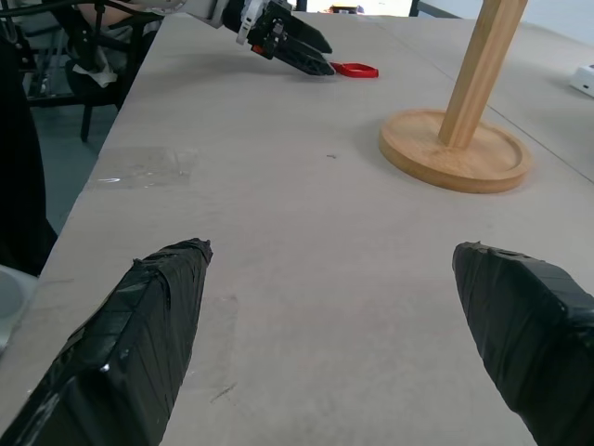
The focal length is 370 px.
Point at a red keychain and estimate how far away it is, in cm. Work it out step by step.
Pixel: (351, 70)
Endpoints: (336, 69), (377, 71)
Span in pixels = √((377 - 336)² + (71 - 69)²) = 41 px
Physical span ≈ 5.2 cm
Depth = focal length × physical span / span in pixels = 370 × 5.2 / 41 = 46.9 cm
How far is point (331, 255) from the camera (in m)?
0.213
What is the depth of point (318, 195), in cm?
25.8
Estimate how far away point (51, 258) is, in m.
0.203
